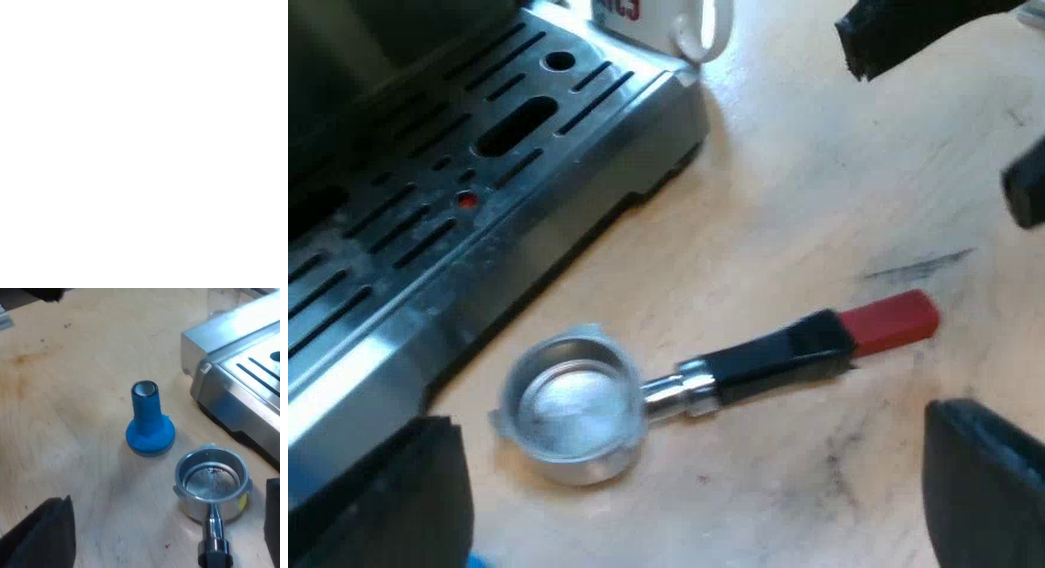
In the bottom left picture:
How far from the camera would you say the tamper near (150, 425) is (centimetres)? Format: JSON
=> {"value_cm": 33.8}
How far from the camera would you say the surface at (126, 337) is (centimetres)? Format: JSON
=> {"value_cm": 50.4}
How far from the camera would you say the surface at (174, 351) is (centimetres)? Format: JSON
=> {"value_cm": 47.0}
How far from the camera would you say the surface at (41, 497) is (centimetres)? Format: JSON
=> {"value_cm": 33.8}
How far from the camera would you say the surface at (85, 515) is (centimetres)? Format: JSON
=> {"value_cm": 31.8}
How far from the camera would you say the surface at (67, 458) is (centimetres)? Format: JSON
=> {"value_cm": 36.6}
